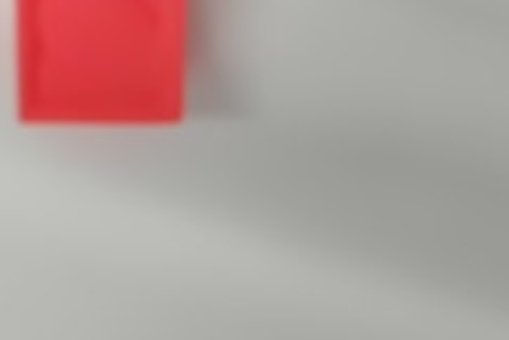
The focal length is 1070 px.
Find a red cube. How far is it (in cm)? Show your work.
Pixel: (98, 9)
Edges: (17, 33), (182, 33)
Apparent span = 182 - 17 = 165 px
True span ≈ 5.2 cm
Distance = focal length * true span / apparent span = 1070 * 5.2 / 165 = 33.7 cm
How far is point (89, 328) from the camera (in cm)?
42.8
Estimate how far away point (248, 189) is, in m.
0.41
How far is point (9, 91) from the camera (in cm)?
40.0
